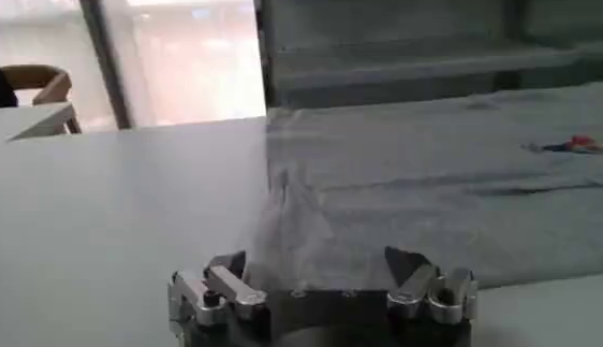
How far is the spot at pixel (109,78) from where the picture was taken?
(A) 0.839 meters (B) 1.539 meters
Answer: (B)
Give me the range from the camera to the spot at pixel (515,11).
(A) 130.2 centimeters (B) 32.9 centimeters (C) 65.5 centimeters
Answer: (A)
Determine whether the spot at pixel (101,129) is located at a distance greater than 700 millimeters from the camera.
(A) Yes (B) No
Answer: (A)
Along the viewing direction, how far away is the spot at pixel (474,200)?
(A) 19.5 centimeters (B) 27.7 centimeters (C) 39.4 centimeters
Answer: (B)
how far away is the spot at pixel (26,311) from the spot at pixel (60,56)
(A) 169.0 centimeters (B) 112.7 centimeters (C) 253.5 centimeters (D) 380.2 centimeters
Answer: (A)
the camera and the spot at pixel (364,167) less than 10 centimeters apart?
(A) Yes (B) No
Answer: (B)
